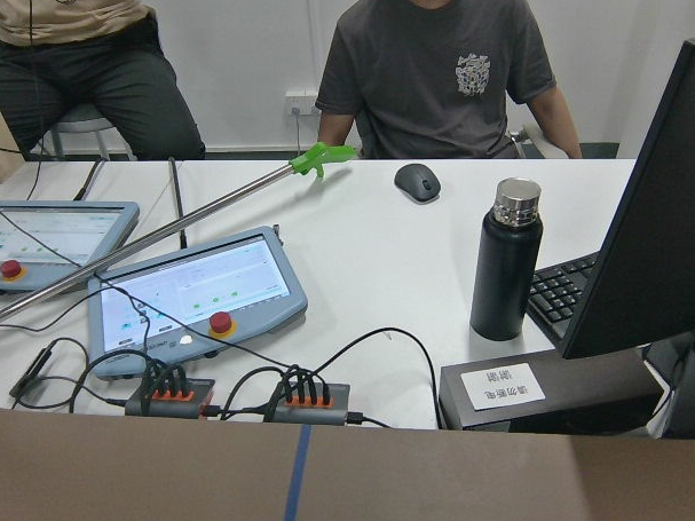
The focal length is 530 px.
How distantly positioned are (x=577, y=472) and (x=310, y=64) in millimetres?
2060

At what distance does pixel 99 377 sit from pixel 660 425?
67.7cm

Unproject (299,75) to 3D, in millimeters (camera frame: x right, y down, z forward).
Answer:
(-205, -792, 2259)

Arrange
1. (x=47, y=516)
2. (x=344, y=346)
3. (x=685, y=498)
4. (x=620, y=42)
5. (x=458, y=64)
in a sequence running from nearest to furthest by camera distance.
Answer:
(x=685, y=498)
(x=47, y=516)
(x=344, y=346)
(x=458, y=64)
(x=620, y=42)

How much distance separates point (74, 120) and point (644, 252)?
1.441 metres

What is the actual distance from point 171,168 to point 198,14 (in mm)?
1306

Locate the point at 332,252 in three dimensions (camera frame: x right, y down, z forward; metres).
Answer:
(-0.024, -0.013, 0.871)

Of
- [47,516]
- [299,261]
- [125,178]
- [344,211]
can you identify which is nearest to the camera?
[47,516]

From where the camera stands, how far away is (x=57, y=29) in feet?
4.392

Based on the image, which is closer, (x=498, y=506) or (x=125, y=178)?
(x=498, y=506)

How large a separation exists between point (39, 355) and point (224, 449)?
37.2 cm

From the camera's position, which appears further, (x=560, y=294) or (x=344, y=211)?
(x=344, y=211)

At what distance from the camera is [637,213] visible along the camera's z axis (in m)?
0.400

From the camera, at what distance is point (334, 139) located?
1.391 m

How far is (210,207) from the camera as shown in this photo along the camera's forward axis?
0.889 meters

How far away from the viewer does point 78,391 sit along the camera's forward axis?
2.183 feet

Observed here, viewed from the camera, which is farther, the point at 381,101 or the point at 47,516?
the point at 381,101

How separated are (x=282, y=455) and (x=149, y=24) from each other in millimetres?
1333

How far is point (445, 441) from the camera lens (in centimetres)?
49.9

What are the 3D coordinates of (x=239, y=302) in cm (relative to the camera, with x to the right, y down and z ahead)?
(-15.5, 6.1, 76.4)

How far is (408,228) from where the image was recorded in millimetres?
900

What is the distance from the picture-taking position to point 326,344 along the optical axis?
0.730 meters

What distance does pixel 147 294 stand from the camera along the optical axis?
79.7cm
